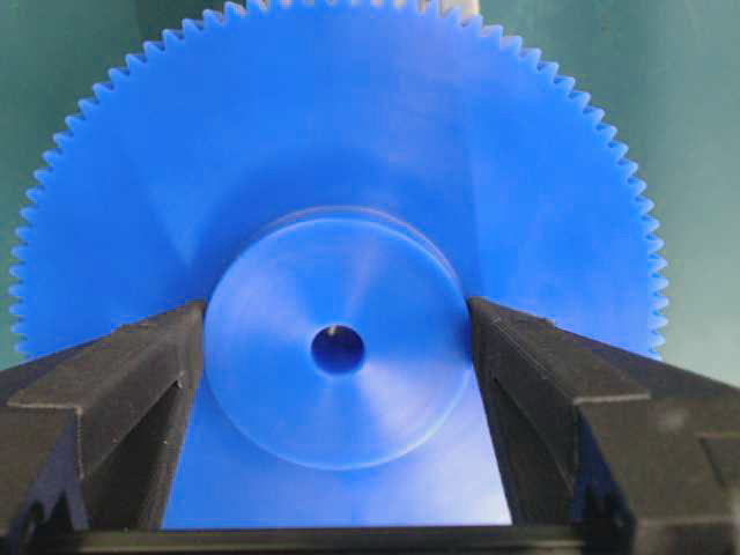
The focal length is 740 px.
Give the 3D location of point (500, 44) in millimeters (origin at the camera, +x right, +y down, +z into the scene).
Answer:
(33, -52, 168)

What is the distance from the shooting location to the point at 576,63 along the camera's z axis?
236mm

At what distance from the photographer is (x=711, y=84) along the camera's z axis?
0.775 ft

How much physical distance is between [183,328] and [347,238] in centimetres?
3.9

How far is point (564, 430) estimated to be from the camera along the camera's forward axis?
0.102 meters

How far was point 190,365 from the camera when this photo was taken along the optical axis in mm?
152

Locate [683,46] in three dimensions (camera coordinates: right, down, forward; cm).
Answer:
(10.4, -7.2, 23.3)

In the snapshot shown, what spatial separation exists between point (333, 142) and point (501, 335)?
0.220ft

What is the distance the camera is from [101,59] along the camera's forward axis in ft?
0.792

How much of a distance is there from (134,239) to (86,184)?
0.057 feet

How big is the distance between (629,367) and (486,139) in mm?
80

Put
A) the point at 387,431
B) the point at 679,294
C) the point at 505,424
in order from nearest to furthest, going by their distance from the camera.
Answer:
the point at 505,424 < the point at 387,431 < the point at 679,294

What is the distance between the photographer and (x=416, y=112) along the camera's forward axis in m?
0.172

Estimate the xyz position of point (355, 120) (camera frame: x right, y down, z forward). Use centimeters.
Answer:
(0.0, -3.6, 17.2)

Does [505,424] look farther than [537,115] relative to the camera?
No

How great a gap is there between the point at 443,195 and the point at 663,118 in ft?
0.352

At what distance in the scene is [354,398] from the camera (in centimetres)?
16.8

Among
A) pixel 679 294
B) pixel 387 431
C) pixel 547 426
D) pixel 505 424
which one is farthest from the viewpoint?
pixel 679 294

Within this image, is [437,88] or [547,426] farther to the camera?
[437,88]

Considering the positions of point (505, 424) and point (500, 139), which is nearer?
point (505, 424)

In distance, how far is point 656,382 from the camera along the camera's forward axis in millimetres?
102

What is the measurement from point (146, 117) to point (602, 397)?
122 millimetres

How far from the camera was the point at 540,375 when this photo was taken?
0.111 metres
